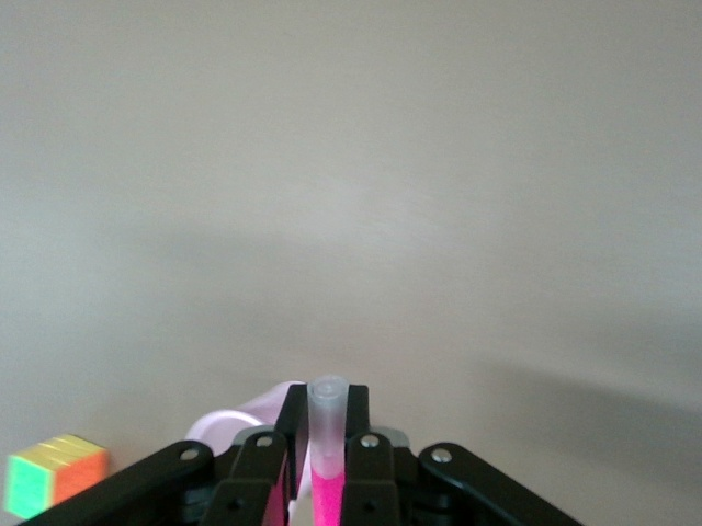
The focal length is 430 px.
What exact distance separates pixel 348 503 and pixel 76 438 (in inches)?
20.80

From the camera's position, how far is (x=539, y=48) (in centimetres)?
31.5

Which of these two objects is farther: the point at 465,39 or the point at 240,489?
the point at 465,39

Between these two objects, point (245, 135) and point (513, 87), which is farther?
point (245, 135)

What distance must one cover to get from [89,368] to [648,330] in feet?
1.81

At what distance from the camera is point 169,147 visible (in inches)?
17.28

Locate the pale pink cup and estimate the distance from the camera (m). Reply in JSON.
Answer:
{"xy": [224, 423], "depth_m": 0.324}

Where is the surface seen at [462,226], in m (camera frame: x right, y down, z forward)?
(0.086, -0.033, 0.337)

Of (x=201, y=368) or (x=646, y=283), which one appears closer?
(x=646, y=283)

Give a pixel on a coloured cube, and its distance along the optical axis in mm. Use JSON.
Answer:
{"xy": [58, 473], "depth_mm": 429}

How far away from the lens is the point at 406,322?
1.165 feet

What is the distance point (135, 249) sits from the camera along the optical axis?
458 mm

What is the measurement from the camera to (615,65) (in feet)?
0.97

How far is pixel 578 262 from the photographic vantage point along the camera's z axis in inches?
12.14

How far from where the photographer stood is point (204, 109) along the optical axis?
1.387 ft

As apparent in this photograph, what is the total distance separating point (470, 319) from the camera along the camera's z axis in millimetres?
337

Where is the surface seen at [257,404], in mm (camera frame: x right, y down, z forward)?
(-78, 111, 341)

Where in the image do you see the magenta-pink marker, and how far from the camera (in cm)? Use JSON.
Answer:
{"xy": [328, 482], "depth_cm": 16.3}

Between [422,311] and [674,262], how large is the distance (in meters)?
0.18

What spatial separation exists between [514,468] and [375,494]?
0.29m
